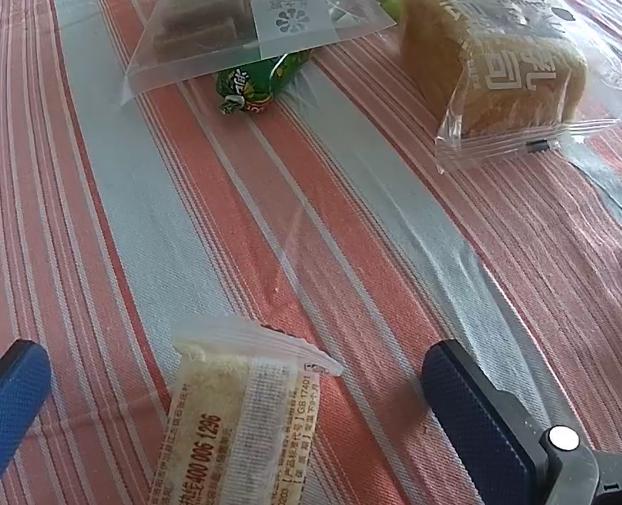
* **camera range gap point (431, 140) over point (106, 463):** 0.076 metres
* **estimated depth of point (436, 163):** 0.163 metres
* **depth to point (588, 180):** 0.174 metres
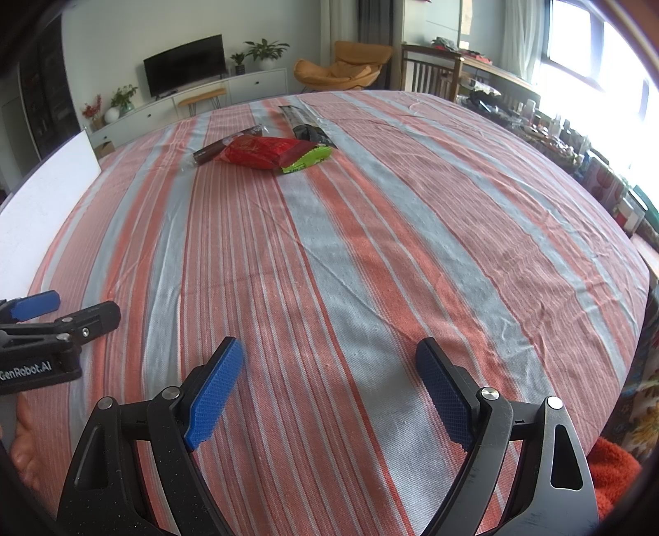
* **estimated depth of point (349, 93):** 0.486 metres
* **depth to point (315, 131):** 0.255 metres
